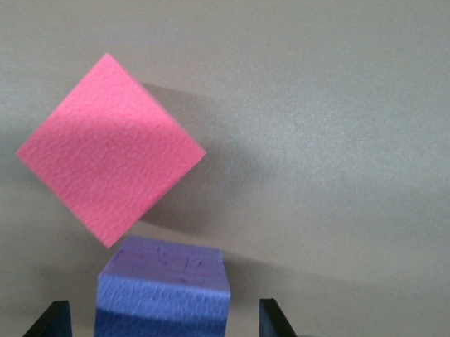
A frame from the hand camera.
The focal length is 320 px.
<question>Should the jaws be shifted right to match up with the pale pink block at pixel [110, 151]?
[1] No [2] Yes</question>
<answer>1</answer>
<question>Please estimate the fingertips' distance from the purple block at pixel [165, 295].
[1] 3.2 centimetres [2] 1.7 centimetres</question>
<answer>1</answer>
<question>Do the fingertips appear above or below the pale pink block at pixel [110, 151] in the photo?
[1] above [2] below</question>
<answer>2</answer>
